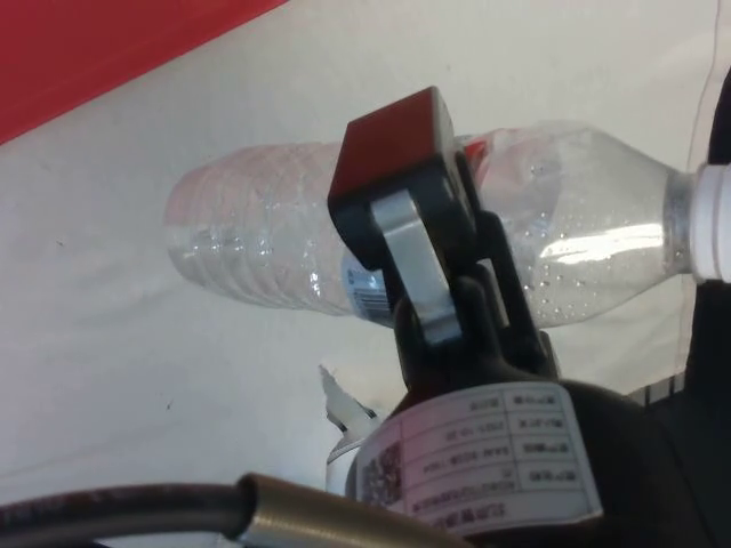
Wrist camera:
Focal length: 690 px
The camera is separated from the point at x=141, y=255 by 529 mm.
The camera is separated from the point at x=418, y=86 by 491 mm.
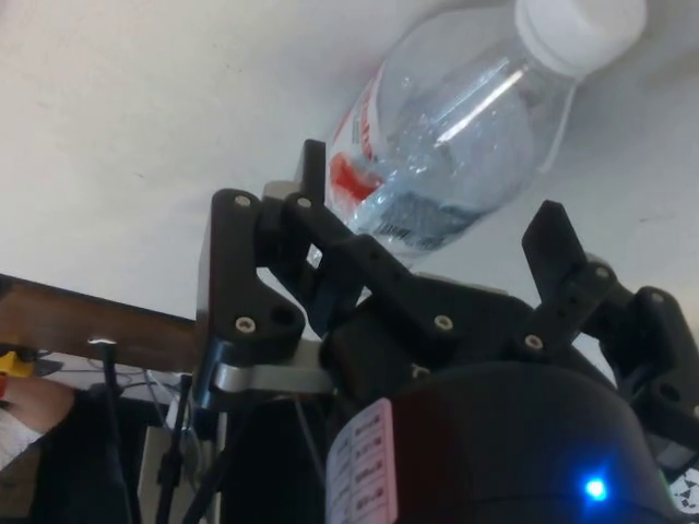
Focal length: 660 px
The camera is separated from the bottle near x=459, y=131 by 207 mm.
The camera is separated from the point at x=261, y=384 by 142 mm.
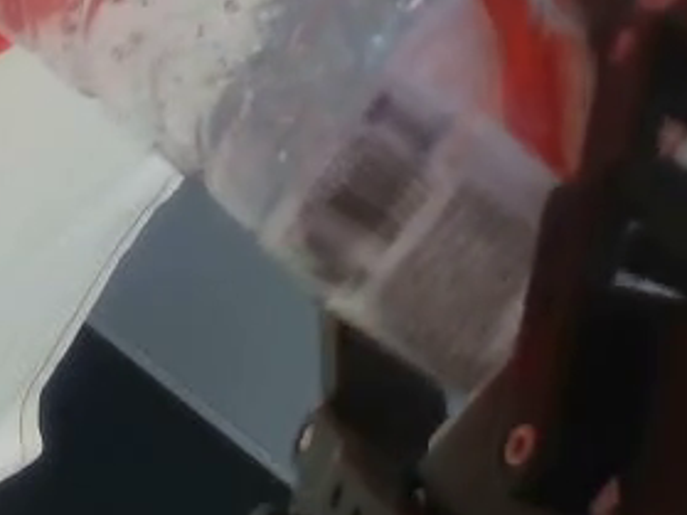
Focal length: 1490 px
The camera is separated from the point at x=20, y=464 by 906 mm.
The camera is separated from the point at x=212, y=326 by 1162 mm.
